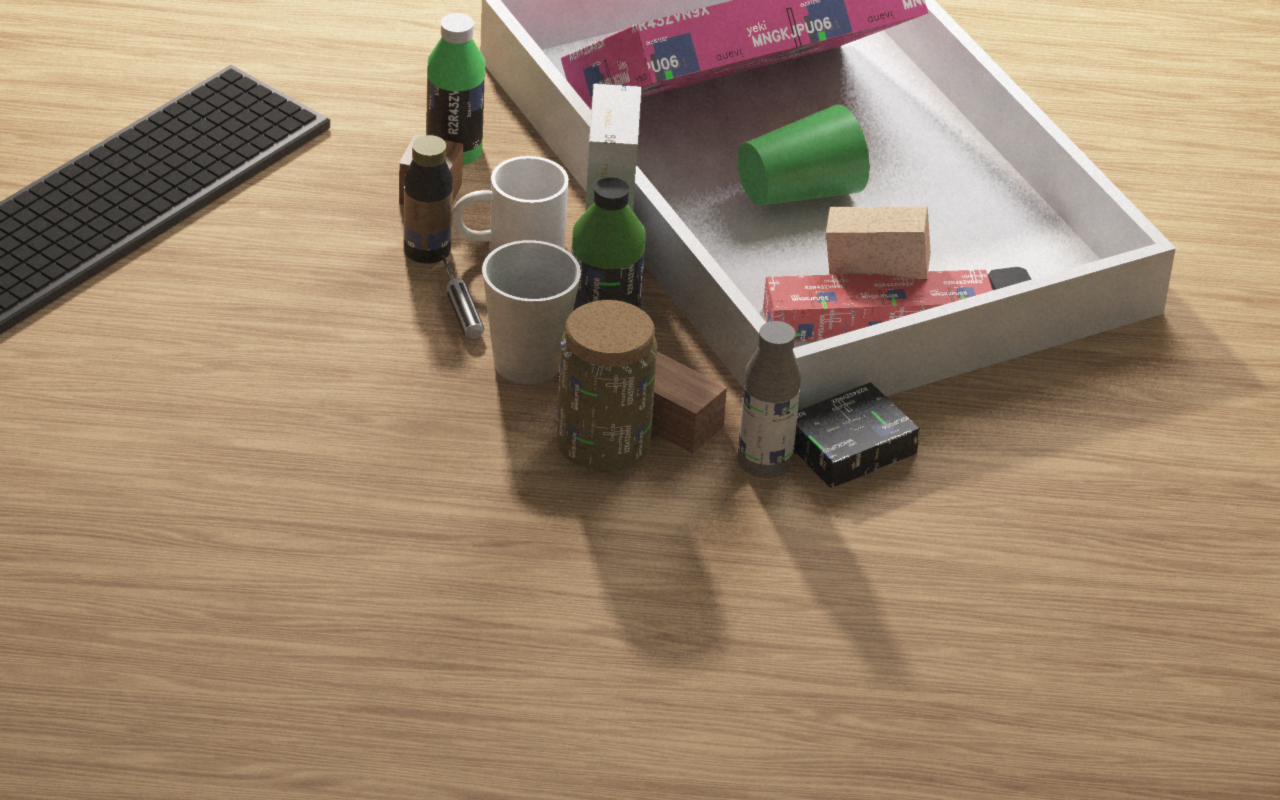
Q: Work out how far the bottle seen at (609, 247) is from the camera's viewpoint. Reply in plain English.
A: The depth is 3.20 meters.
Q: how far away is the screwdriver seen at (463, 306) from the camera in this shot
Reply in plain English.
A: The depth is 3.28 meters.
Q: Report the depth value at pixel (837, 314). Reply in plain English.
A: Pixel (837, 314) sits about 3.28 meters away.
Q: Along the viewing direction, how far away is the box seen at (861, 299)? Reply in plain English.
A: Its depth is about 3.28 meters.
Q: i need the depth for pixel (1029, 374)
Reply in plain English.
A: Its depth is about 3.28 meters.
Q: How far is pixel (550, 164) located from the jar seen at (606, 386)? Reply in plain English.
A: Roughly 0.34 meters.
